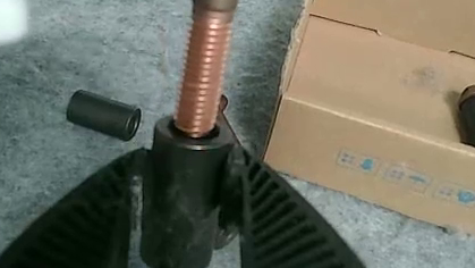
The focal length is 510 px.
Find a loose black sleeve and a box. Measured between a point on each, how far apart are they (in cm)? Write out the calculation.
Loose black sleeve: at (104, 114), depth ≈ 25.4 cm
Box: at (370, 133), depth ≈ 22.0 cm
Offset in the image plane ≈ 12.1 cm
Depth offset = 25.4 - 22.0 = 3.4 cm
Distance = √(offset in the image plane² + depth offset²) = √(12.1² + 3.4²) = 12.6 cm
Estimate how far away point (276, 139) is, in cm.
23.7
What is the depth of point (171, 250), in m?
0.12
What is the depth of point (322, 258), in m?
0.09
